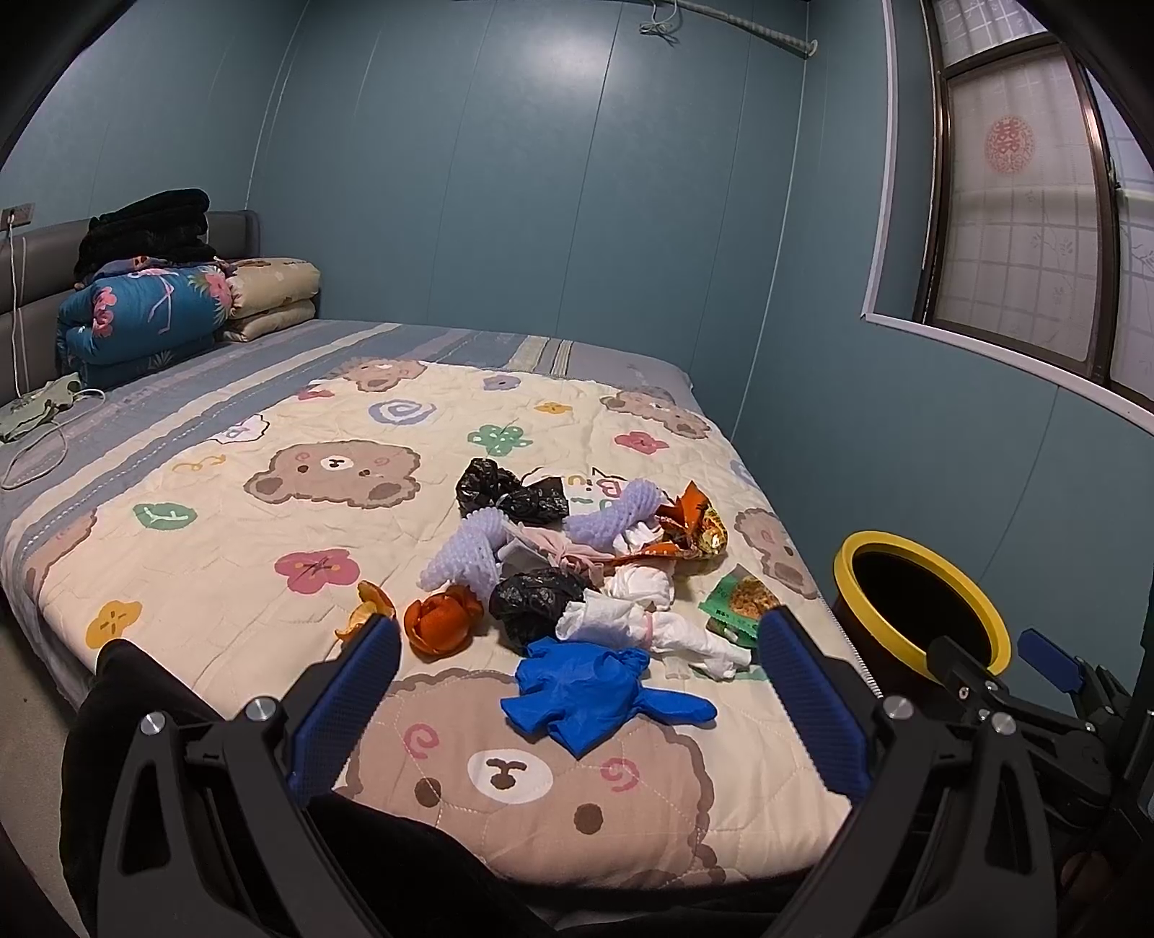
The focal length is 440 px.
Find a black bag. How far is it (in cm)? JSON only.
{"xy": [532, 594], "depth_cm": 30.2}
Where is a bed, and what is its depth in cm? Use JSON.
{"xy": [215, 505], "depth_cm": 37.6}
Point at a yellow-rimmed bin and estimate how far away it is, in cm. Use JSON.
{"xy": [920, 555], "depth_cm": 47.4}
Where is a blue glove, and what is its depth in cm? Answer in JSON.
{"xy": [593, 690], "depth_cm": 25.3}
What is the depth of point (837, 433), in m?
1.043
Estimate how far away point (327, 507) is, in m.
0.436
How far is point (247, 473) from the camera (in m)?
0.451
